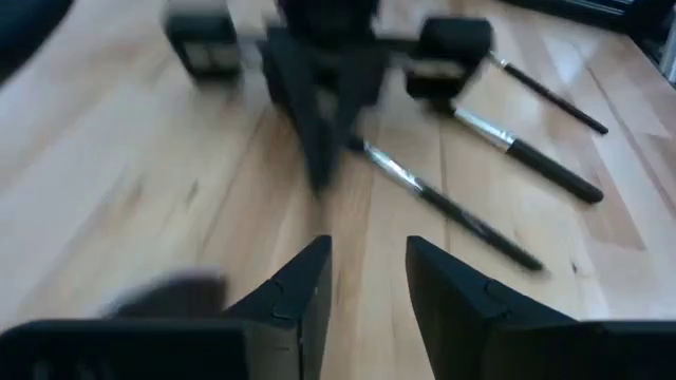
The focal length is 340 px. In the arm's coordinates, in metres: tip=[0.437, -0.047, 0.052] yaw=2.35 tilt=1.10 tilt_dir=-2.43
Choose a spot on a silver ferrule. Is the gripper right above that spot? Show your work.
Silver ferrule: at (499, 136)
Spot straight below the gripper: (348, 323)
Gap right in the image: about 0.111 m
Gap up in the image: about 0.138 m
Image right, in the arm's axes = (cos(yaw), sin(yaw)) = (cos(2.35), sin(2.35)) = (-0.703, 0.711)
Image up, in the arm's axes = (-sin(yaw), cos(yaw)) = (-0.711, -0.703)
Move = gap right * image right + gap up * image up = 0.111 * (-0.703, 0.711) + 0.138 * (-0.711, -0.703) = (-0.176, -0.018) m
Goal = tip + move = (0.437, -0.047) + (-0.176, -0.018) = (0.261, -0.065) m
Length of the move = sqrt((-0.176)^2 + (-0.018)^2) = 0.177 m
Lined up (within 0.02 m)? 0.177 >= 0.02, so no
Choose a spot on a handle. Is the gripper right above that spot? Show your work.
Handle: at (520, 151)
Spot straight below the gripper: (348, 323)
Gap right in the image: about 0.123 m
Gap up in the image: about 0.125 m
Image right, in the arm's axes = (cos(yaw), sin(yaw)) = (cos(2.35), sin(2.35)) = (-0.703, 0.711)
Image up, in the arm's axes = (-sin(yaw), cos(yaw)) = (-0.711, -0.703)
Move = gap right * image right + gap up * image up = 0.123 * (-0.703, 0.711) + 0.125 * (-0.711, -0.703) = (-0.175, 0.000) m
Goal = tip + move = (0.437, -0.047) + (-0.175, 0.000) = (0.262, -0.047) m
Length of the move = sqrt((-0.175)^2 + 0.000^2) = 0.175 m
Lined up (within 0.02 m)? 0.175 >= 0.02, so no
